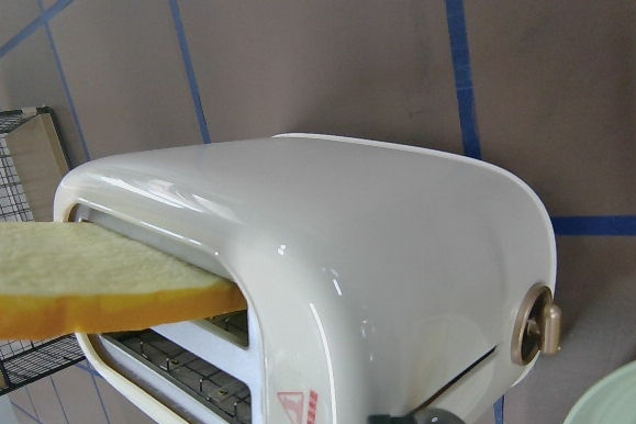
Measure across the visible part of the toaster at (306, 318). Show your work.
Physical size ≈ 25.3 cm
Opposite edges: (80, 345), (552, 289)
Size in the image = sqrt((552 - 80)^2 + (345 - 289)^2) = 475 px
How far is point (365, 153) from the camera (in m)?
0.27
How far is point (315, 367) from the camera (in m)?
0.16
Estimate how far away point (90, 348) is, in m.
0.28
